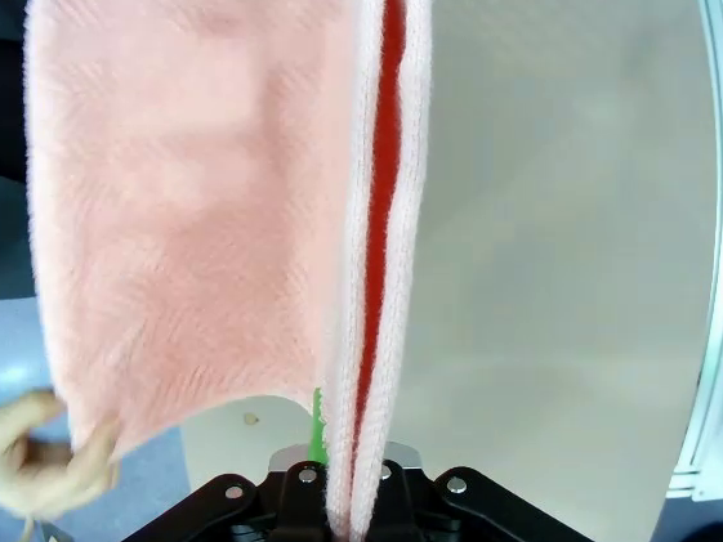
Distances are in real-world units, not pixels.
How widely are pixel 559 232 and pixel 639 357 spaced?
0.155 m

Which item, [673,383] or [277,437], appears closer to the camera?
[673,383]

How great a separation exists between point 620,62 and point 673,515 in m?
1.694

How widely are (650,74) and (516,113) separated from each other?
0.151 meters

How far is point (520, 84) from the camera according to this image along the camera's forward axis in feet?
1.308

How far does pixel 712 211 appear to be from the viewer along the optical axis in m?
0.373

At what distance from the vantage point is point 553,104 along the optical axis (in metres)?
0.395

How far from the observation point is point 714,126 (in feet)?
1.179

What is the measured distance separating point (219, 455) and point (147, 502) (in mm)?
1626

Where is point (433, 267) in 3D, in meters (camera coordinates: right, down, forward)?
(0.069, -0.004, 0.441)

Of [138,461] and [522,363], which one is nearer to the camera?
[522,363]

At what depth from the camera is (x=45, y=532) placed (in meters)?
2.009

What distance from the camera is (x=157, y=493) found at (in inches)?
66.97

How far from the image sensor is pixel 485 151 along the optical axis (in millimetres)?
415

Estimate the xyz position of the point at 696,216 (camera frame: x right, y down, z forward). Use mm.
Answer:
(332, -57, 379)

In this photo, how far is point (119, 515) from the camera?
1800mm
